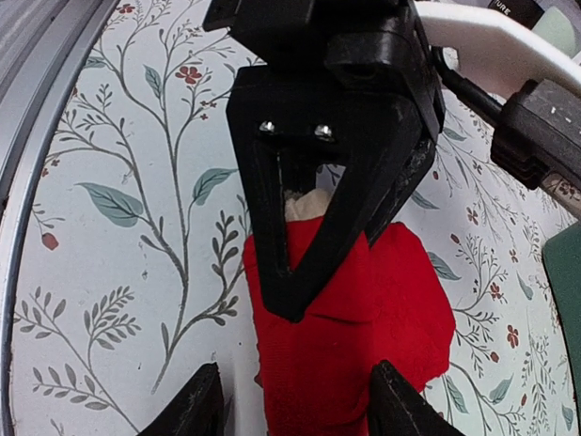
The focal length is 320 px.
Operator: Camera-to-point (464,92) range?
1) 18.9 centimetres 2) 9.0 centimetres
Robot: 2)
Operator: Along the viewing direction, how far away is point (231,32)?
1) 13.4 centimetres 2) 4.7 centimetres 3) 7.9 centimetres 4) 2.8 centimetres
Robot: 3)
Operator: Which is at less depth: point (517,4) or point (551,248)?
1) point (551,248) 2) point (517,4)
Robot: 1)
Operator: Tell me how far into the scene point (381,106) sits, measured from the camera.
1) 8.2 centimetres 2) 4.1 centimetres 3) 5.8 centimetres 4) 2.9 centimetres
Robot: 1)
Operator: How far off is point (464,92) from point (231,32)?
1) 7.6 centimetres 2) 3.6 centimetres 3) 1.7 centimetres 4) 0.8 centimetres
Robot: 1)
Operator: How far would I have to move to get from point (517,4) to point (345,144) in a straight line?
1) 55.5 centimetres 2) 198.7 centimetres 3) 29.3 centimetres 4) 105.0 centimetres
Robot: 1)
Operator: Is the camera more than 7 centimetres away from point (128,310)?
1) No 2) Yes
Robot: 2)
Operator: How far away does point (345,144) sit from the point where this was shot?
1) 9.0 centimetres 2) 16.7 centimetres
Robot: 1)
